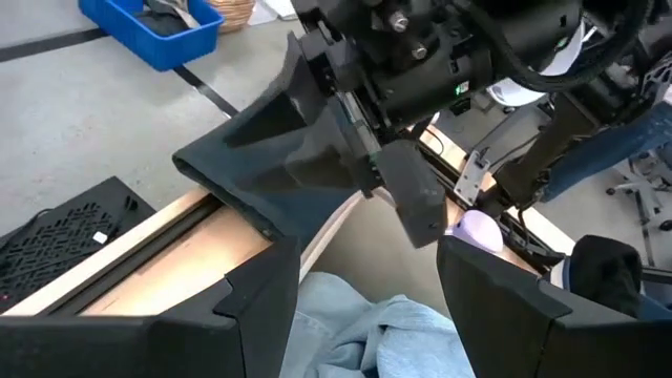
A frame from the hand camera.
camera to point x=435, y=79 distance pls
[cm] Don't use digits.
eighteen centimetres
camera to point x=653, y=173 distance pls
[cm] Don't use digits.
three hundred thirty-three centimetres
camera to point x=214, y=46 distance pls
[cm] Don't use digits.
one hundred ninety-five centimetres
